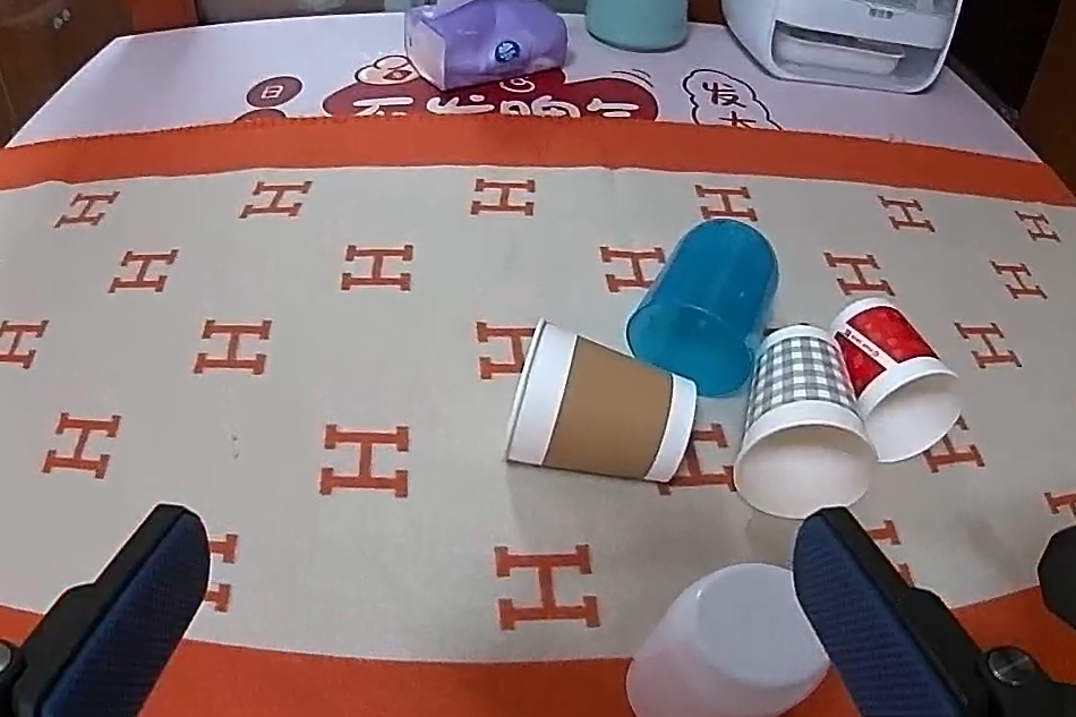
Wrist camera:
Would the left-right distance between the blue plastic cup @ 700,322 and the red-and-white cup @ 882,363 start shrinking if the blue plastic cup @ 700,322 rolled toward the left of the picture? no
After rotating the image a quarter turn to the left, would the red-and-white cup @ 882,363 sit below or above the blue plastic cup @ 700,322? above
